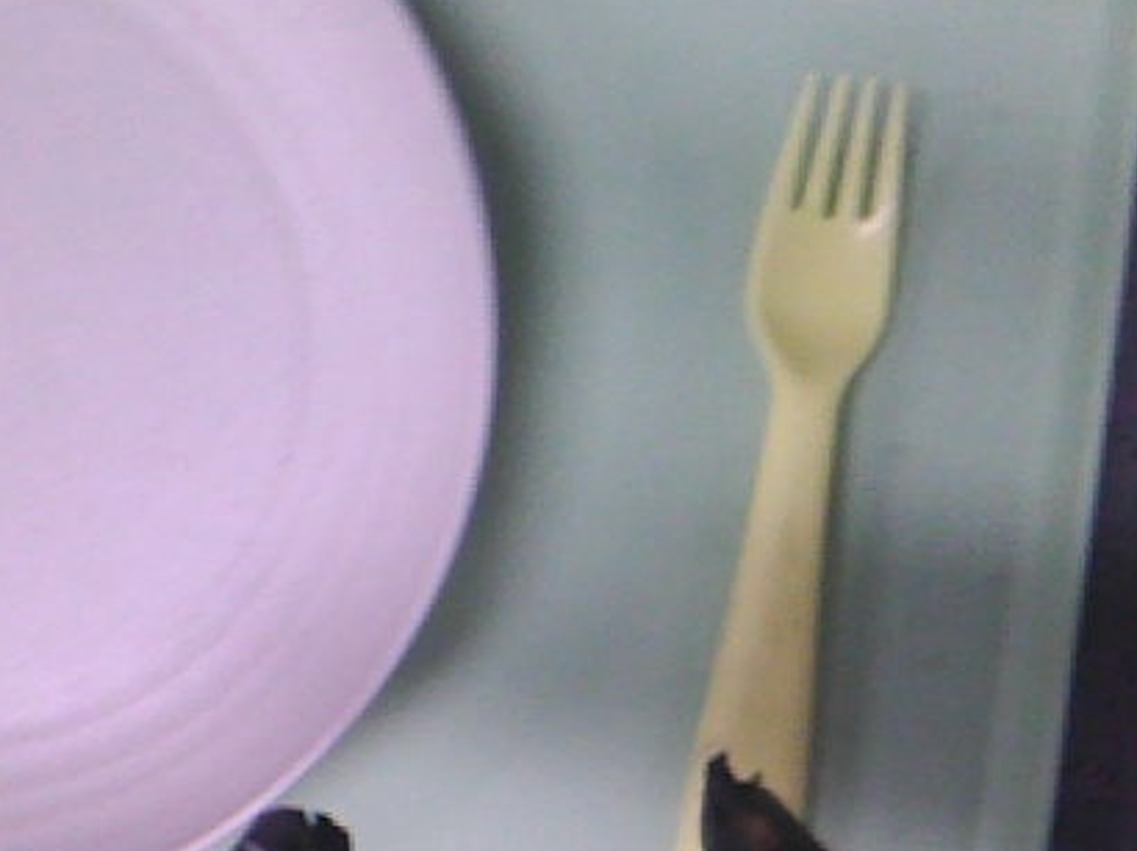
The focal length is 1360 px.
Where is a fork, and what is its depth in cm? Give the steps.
Location: (827, 225)
Endpoints: (750, 773), (849, 79)
Apparent size = sqrt((849 - 750)^2 + (773 - 79)^2) = 701 px
Real size ≈ 13.2 cm
Distance from the camera = focal length * real size / apparent size = 1360 * 13.2 / 701 = 25.6 cm
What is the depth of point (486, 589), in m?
0.261
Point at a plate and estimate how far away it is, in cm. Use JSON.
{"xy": [59, 289], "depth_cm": 26.3}
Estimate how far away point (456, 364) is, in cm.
24.0
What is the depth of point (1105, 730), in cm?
25.6
